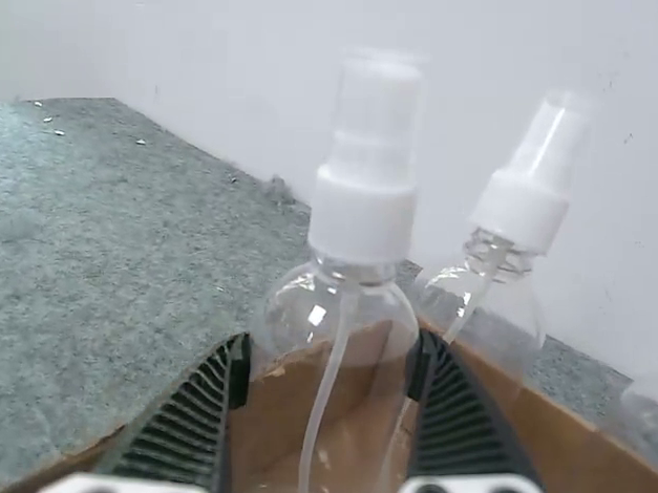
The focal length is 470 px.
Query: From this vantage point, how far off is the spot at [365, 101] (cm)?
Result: 8.8 centimeters
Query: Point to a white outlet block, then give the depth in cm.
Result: not visible
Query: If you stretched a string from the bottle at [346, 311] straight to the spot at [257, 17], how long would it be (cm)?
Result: 37.6 centimeters
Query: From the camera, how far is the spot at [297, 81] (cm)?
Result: 39.9 centimeters
